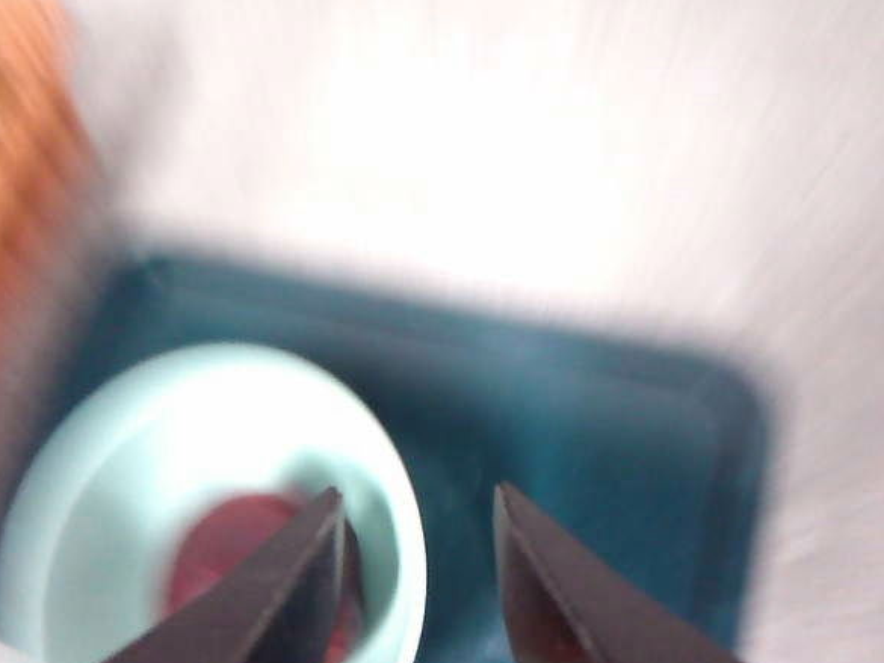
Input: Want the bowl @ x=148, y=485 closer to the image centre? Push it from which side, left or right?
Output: left
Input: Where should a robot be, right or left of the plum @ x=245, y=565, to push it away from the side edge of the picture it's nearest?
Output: left
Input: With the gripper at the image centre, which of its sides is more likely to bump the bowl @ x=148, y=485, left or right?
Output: left
